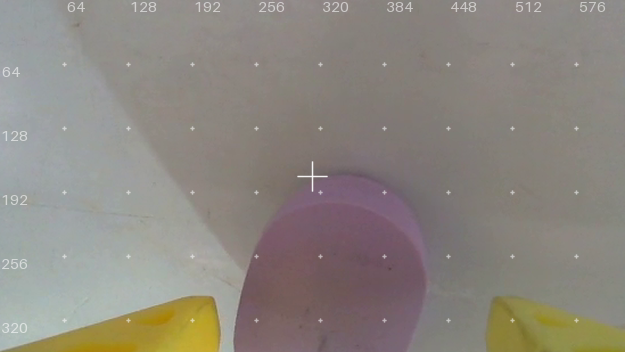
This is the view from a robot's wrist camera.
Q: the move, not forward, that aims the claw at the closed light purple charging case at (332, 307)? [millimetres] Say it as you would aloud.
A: four millimetres left; one millimetre up
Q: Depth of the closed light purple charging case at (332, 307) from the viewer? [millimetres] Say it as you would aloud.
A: ninety-five millimetres
